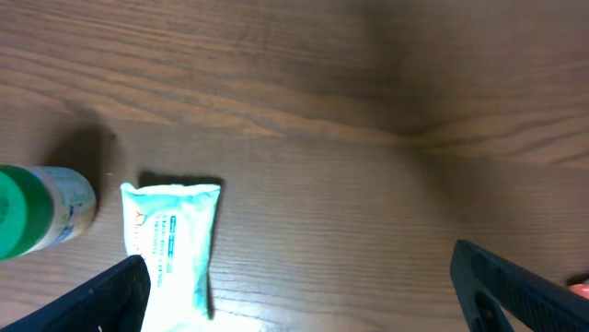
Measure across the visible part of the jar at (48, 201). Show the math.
True size: about 6.1 cm
Opposite edges: (48, 167), (48, 246)
Size in the image = 246 - 167 = 79 px
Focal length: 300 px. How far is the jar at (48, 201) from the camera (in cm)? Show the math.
Distance = focal length * true size / size in the image = 300 * 6.1 / 79 = 23.2 cm
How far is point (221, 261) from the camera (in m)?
0.282
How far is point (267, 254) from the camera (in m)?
0.287
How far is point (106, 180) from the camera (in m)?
0.276
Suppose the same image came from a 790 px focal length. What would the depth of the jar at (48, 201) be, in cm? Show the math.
Distance = focal length * true size / size in the image = 790 * 6.1 / 79 = 61.0 cm
